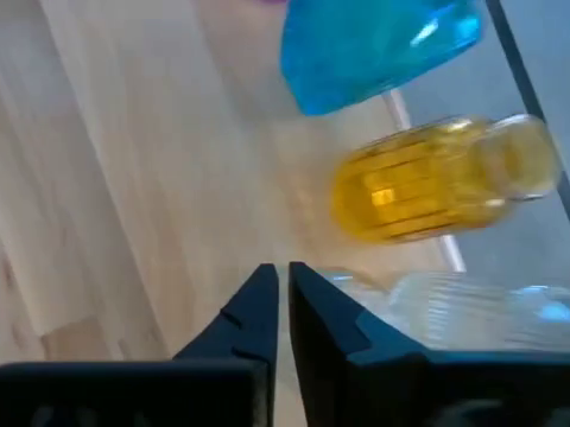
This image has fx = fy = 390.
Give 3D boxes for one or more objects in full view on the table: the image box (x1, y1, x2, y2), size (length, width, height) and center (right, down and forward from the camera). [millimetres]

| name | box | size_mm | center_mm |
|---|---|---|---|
| yellow liquid glass bottle | [331, 115, 560, 242] | [52, 50, 110] | [68, -13, 212] |

